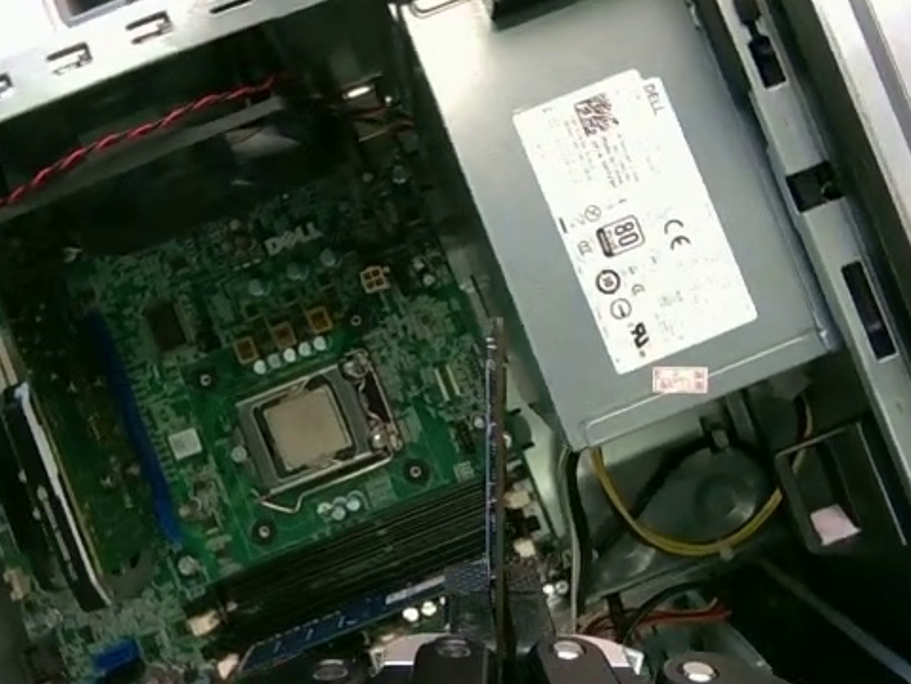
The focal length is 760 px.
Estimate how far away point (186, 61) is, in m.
0.20
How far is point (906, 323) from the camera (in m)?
0.20
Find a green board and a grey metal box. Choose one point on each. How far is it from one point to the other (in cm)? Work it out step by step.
Green board: pixel (314, 280), depth ≈ 34.9 cm
Grey metal box: pixel (486, 71), depth ≈ 21.0 cm
Offset in the image plane ≈ 9.1 cm
Depth offset = 34.9 - 21.0 = 13.9 cm
Total distance = √(offset in the image plane² + depth offset²) = √(9.1² + 13.9²) = 16.6 cm
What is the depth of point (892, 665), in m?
0.24
